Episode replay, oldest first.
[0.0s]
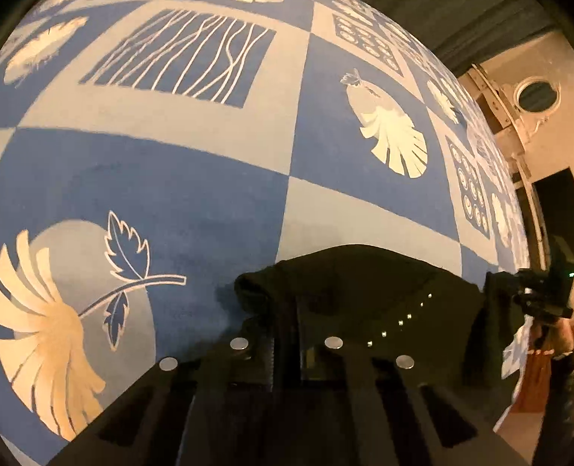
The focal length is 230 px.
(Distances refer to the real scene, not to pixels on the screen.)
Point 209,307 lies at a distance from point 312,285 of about 55 millimetres.
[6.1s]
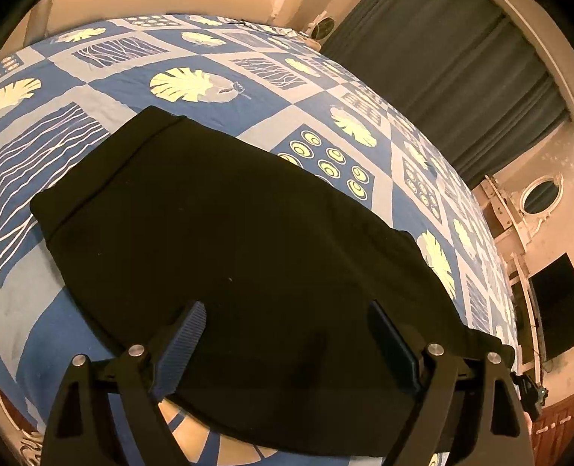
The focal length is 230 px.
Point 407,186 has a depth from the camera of 427 millimetres.
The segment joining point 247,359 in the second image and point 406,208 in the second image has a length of 356 millimetres.
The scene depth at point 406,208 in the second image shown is 359 millimetres.
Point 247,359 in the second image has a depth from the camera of 109 millimetres.
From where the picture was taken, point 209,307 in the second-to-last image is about 102 millimetres away.
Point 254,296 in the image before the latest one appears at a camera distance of 107 millimetres.
